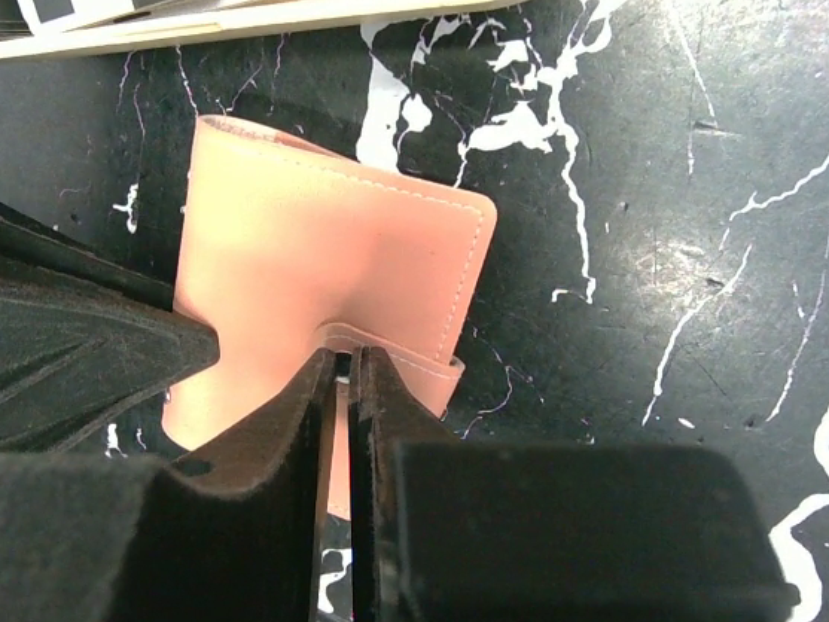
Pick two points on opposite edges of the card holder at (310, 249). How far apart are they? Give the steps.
Actual size ~ 7.8 cm
Opposite edges: (178, 279), (464, 314)
Apparent size = sqrt((464 - 178)**2 + (314 - 279)**2) = 288 px
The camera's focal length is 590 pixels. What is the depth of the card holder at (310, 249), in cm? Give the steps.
Distance = focal length * actual size / apparent size = 590 * 7.8 / 288 = 16.0 cm
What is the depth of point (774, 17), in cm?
11.6
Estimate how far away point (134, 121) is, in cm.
16.4
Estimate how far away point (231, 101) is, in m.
0.154
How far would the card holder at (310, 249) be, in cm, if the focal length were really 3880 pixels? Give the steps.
Distance = focal length * actual size / apparent size = 3880 * 7.8 / 288 = 105.1 cm
